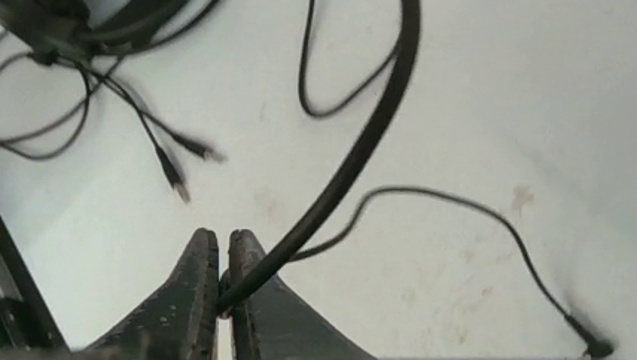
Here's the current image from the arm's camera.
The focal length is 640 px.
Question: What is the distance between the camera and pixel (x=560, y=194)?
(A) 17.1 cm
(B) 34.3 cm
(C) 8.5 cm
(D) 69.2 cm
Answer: B

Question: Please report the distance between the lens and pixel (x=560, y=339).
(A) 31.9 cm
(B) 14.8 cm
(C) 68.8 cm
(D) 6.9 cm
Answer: A

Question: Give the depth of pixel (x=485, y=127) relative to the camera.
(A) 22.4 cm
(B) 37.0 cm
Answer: B

